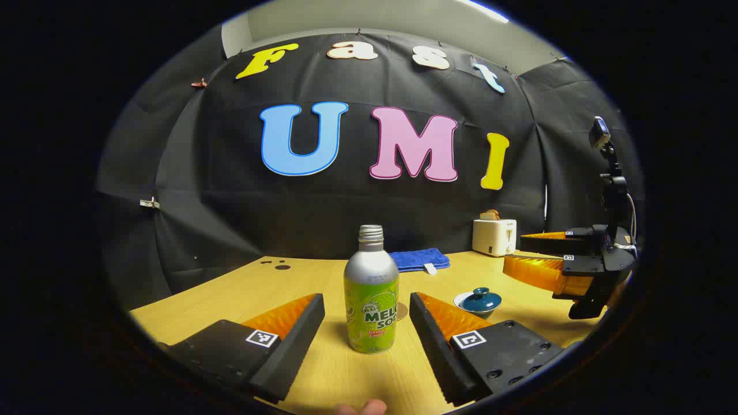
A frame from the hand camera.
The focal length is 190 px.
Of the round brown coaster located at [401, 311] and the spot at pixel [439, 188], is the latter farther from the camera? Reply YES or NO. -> YES.
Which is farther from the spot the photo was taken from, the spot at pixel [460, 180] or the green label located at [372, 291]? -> The spot at pixel [460, 180] is the more distant one.
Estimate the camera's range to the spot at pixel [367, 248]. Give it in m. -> 0.179 m.
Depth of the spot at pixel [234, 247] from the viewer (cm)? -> Close to 52.0 cm.
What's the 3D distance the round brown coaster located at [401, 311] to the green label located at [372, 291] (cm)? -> My estimate is 18.7 cm.
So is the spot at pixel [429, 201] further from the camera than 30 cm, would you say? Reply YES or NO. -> YES.
